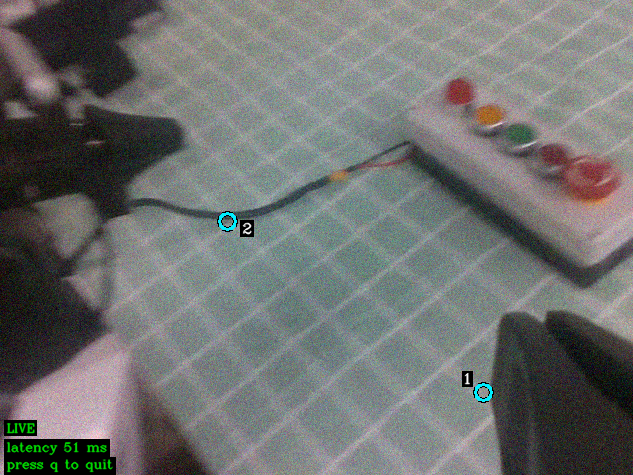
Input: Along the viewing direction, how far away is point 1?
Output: Approximately 35.1 centimetres
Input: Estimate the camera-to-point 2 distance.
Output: Approximately 48.1 centimetres
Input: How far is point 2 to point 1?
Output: Approximately 23.6 centimetres
